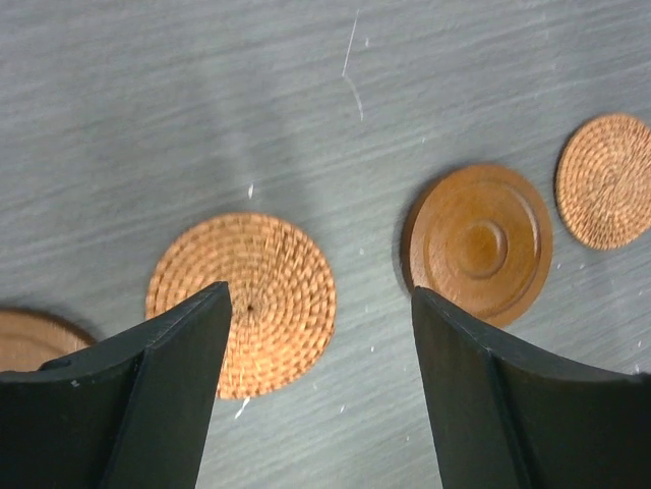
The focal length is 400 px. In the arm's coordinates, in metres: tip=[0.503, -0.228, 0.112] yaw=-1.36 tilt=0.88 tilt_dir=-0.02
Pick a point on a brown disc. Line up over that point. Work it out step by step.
Brown disc: pixel (25, 341)
Spot straight below the gripper: (282, 270)
Error right in the picture ≈ -0.128 m
Error up in the picture ≈ -0.033 m
Picture right, in the arm's axes = (cos(yaw), sin(yaw)) = (cos(-1.36), sin(-1.36)) = (0.209, -0.978)
Picture up, in the arm's axes = (-sin(yaw), cos(yaw)) = (0.978, 0.209)
Move = error right * picture right + error up * picture up = -0.128 * (0.209, -0.978) + (-0.033) * (0.978, 0.209) = (-0.059, 0.118) m
Goal = tip + move = (0.503, -0.228) + (-0.059, 0.118) = (0.444, -0.110) m
Length of the move = sqrt((-0.059)^2 + 0.118^2) = 0.132 m
Already lined up (within 0.02 m)? 0.132 >= 0.02, so no
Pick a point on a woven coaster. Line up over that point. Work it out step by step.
Woven coaster: pixel (254, 280)
Spot straight below the gripper: (282, 270)
Error right in the picture ≈ -0.016 m
Error up in the picture ≈ -0.006 m
Picture right, in the arm's axes = (cos(yaw), sin(yaw)) = (cos(-1.36), sin(-1.36)) = (0.209, -0.978)
Picture up, in the arm's axes = (-sin(yaw), cos(yaw)) = (0.978, 0.209)
Move = error right * picture right + error up * picture up = -0.016 * (0.209, -0.978) + (-0.006) * (0.978, 0.209) = (-0.009, 0.014) m
Goal = tip + move = (0.503, -0.228) + (-0.009, 0.014) = (0.494, -0.214) m
Length of the move = sqrt((-0.009)^2 + 0.014^2) = 0.017 m
Already lined up (within 0.02 m)? 0.017 < 0.02, so yes
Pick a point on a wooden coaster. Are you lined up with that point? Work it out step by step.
Wooden coaster: pixel (478, 245)
Spot straight below the gripper: (282, 270)
Error right in the picture ≈ 0.128 m
Error up in the picture ≈ 0.016 m
Picture right, in the arm's axes = (cos(yaw), sin(yaw)) = (cos(-1.36), sin(-1.36)) = (0.209, -0.978)
Picture up, in the arm's axes = (-sin(yaw), cos(yaw)) = (0.978, 0.209)
Move = error right * picture right + error up * picture up = 0.128 * (0.209, -0.978) + 0.016 * (0.978, 0.209) = (0.042, -0.122) m
Goal = tip + move = (0.503, -0.228) + (0.042, -0.122) = (0.545, -0.350) m
Length of the move = sqrt(0.042^2 + (-0.122)^2) = 0.129 m
Lined up (within 0.02 m)? 0.129 >= 0.02, so no
